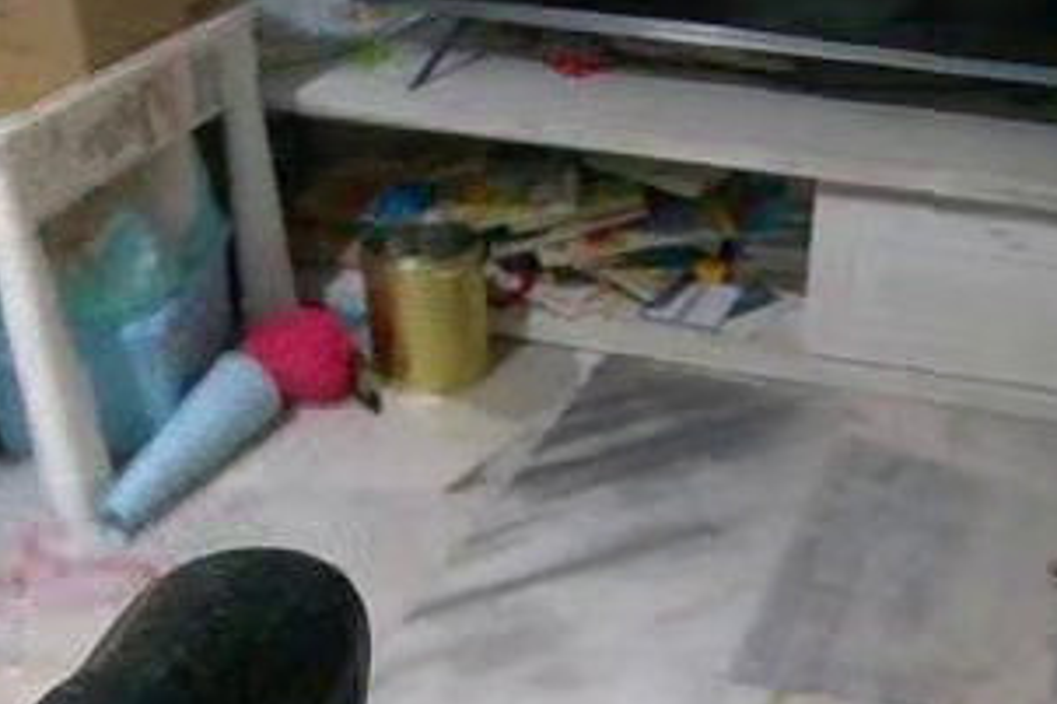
1. Measure longest side of the container seen at [425, 264].
0.18 metres.
2. Looking at the container seen at [425, 264], how wide is it?
0.13 metres.
3. How far off is the container seen at [425, 264] from whoever took this picture?
1.54 metres.
